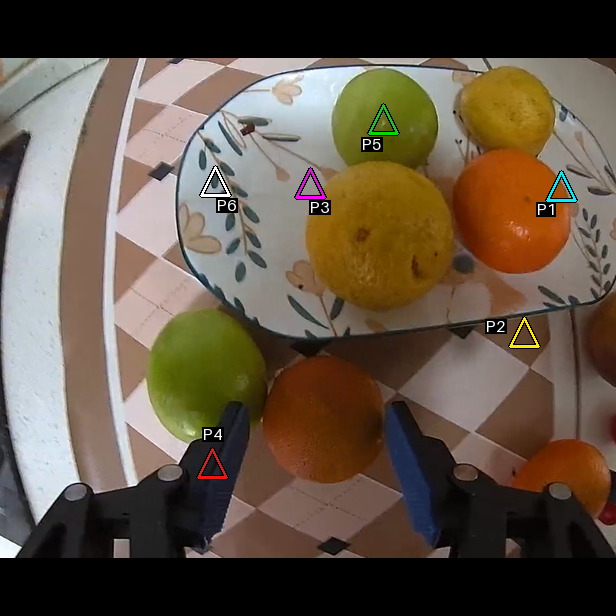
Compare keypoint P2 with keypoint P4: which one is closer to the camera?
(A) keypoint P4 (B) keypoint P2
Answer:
A
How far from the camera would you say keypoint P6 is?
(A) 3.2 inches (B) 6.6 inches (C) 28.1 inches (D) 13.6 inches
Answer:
B
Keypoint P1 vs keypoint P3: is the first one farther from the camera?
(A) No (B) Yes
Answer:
A
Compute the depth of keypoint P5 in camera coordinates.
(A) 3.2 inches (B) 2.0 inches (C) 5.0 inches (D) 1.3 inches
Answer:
C
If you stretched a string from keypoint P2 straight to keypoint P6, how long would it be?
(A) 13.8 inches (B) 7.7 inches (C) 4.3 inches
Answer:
B
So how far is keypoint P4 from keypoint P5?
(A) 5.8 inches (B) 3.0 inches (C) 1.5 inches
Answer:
A
